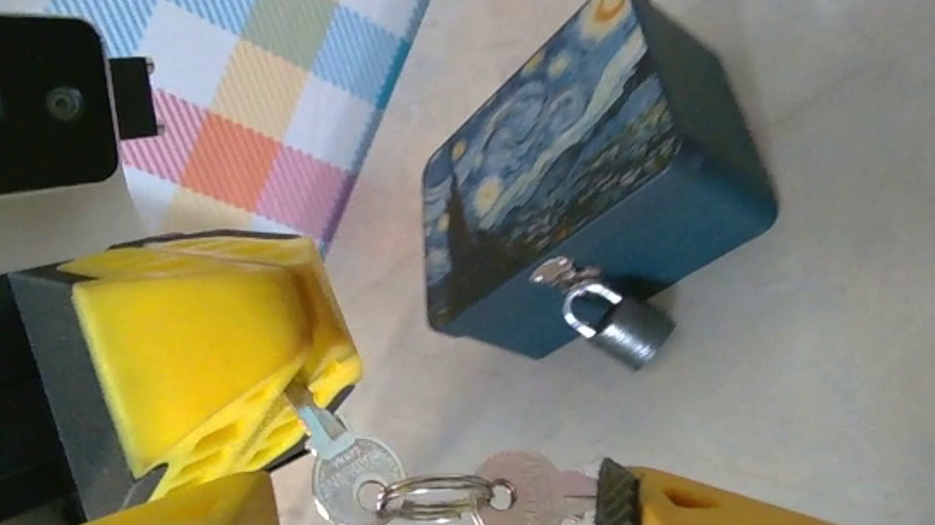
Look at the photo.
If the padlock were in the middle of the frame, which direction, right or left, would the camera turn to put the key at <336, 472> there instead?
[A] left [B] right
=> A
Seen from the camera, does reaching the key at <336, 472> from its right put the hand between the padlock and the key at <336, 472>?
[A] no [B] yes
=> B
